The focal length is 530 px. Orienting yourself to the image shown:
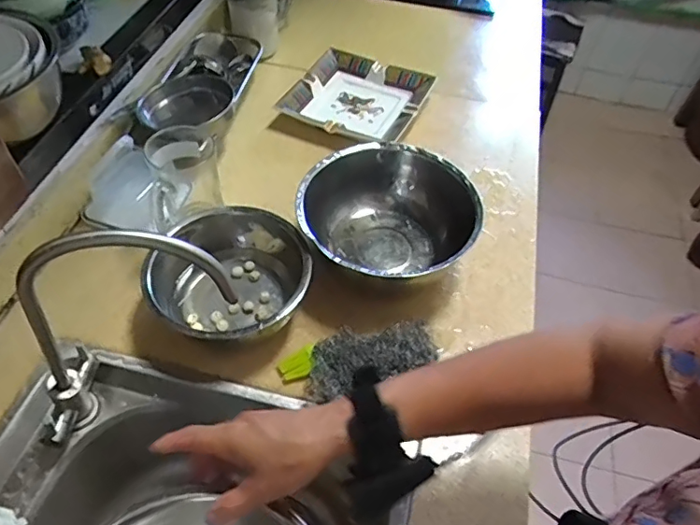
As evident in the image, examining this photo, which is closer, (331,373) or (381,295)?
(331,373)

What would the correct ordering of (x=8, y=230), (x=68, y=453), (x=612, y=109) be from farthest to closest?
1. (x=612, y=109)
2. (x=8, y=230)
3. (x=68, y=453)

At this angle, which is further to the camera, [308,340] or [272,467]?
[308,340]

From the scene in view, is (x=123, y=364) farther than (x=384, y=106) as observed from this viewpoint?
No

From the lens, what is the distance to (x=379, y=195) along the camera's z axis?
2.189 ft

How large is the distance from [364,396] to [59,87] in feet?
1.68

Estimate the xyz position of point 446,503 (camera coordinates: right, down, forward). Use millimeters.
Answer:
(88, 220, 480)

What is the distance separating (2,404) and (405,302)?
1.423 feet

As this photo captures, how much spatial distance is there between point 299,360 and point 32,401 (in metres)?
0.26

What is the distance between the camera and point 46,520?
525 millimetres

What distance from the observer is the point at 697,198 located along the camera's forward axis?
5.481ft

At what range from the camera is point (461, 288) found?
63.3 centimetres

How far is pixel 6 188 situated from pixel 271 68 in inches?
20.40

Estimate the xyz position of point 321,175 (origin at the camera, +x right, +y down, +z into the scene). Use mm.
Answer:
(-36, -108, 650)

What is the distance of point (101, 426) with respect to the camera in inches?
21.04

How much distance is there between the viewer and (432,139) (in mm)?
806

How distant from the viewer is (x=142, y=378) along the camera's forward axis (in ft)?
1.81

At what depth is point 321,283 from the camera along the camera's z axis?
0.60 metres

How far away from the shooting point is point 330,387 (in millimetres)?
522

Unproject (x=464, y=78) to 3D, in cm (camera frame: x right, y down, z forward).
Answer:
(19.1, -30.8, 88.1)

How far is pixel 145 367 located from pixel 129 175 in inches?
10.16

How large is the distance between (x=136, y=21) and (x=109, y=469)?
644mm

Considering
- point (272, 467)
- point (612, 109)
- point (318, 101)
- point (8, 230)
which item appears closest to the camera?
point (272, 467)
